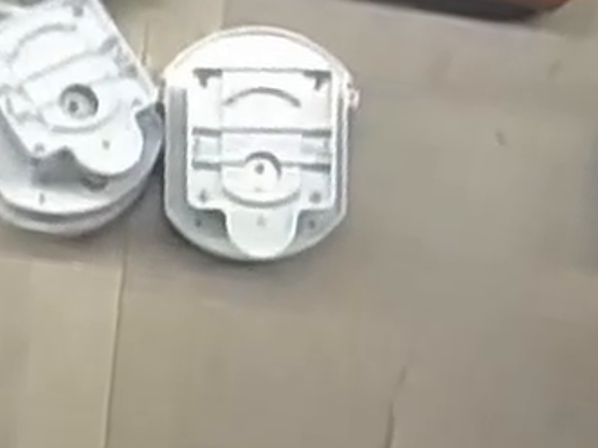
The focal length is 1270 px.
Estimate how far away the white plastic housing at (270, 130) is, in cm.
39.9
